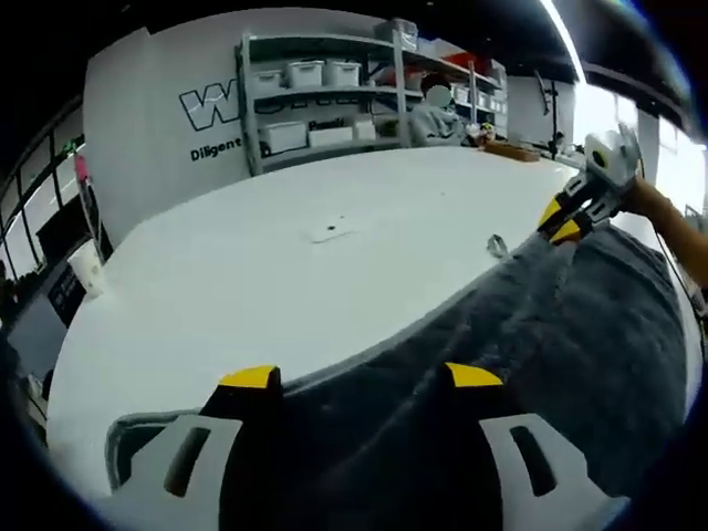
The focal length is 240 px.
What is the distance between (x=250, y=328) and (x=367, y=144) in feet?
7.939

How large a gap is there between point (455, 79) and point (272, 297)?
165.07 inches

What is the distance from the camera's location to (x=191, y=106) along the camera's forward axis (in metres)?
1.430

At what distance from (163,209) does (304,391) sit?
8.274ft

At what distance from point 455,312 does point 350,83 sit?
2.273 metres

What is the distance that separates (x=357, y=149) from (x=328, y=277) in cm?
261.7

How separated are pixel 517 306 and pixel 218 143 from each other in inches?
99.42

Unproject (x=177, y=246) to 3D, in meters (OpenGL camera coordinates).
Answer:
(-0.303, 0.032, -0.308)

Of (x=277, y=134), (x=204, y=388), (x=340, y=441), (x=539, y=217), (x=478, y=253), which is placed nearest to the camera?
(x=340, y=441)

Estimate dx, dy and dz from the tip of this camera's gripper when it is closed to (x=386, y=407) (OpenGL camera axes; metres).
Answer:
(0.016, -0.019, 0.025)

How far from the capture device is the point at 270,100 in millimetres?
1580

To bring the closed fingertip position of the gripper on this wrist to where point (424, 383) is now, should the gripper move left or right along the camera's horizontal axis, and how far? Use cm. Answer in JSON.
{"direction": "right", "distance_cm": 3.7}

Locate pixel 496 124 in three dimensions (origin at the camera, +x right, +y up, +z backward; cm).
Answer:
(266.9, 272.5, -338.5)

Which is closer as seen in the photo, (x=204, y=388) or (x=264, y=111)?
(x=204, y=388)

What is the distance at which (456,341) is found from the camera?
0.131 metres

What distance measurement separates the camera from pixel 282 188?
1.659ft

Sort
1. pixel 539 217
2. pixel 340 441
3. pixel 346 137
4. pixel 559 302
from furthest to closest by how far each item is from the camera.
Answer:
pixel 346 137
pixel 539 217
pixel 559 302
pixel 340 441

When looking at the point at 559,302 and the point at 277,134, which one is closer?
the point at 559,302

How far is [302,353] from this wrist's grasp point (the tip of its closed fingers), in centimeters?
3.7

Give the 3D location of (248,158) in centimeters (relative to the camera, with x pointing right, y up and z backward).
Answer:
(-111.5, 107.4, -202.2)

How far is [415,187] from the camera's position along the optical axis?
1.378 feet

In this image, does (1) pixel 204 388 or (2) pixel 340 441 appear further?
(1) pixel 204 388

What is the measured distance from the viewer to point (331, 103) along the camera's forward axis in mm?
2208

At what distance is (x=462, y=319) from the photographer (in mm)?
146

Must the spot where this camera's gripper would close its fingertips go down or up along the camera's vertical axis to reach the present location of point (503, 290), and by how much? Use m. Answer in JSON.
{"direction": "up", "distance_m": 0.030}

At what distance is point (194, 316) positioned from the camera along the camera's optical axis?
0.556ft

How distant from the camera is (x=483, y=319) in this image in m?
0.144
